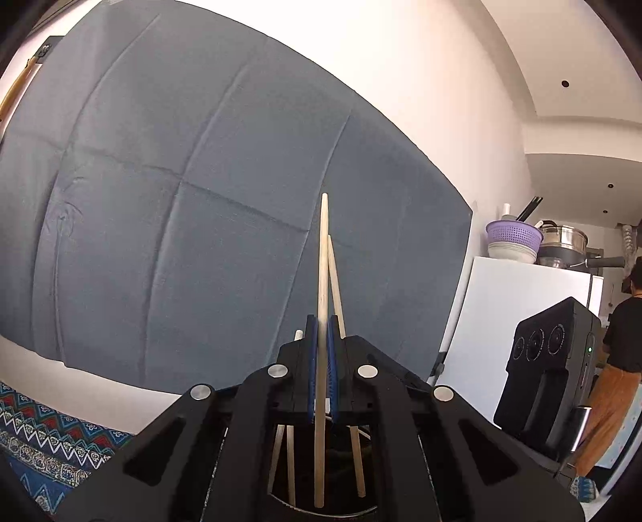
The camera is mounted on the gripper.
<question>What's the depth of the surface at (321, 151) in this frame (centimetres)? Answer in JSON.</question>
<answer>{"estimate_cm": 39}</answer>
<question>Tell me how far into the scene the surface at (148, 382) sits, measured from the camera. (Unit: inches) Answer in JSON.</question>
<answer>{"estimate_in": 11}</answer>
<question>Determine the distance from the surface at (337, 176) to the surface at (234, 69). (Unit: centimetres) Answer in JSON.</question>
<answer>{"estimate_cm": 26}</answer>
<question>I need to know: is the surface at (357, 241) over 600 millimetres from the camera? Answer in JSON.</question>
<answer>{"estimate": false}</answer>
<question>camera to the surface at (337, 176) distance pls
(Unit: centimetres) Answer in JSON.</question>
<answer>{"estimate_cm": 41}</answer>
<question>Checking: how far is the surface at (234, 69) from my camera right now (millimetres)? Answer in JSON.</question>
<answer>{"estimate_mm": 280}</answer>
